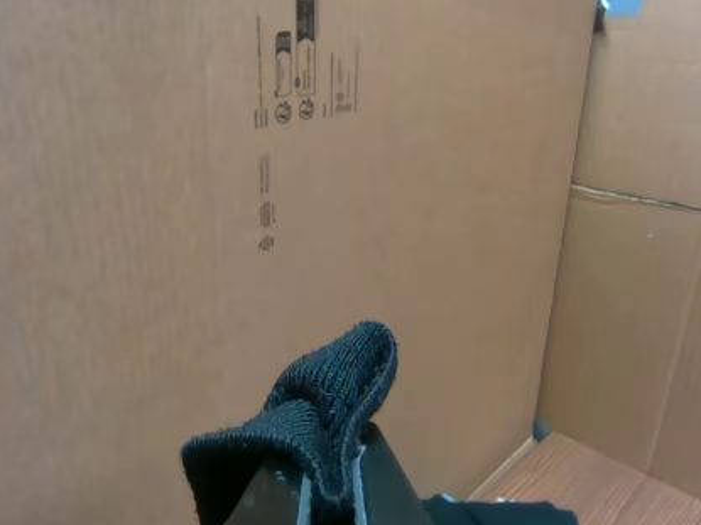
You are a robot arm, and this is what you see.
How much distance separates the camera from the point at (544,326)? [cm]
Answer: approx. 96.1 cm
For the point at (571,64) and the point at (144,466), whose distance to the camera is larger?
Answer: the point at (571,64)
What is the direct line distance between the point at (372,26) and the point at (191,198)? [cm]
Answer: approx. 21.3 cm
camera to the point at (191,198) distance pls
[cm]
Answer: approx. 36.5 cm
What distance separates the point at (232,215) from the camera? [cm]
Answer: approx. 39.6 cm
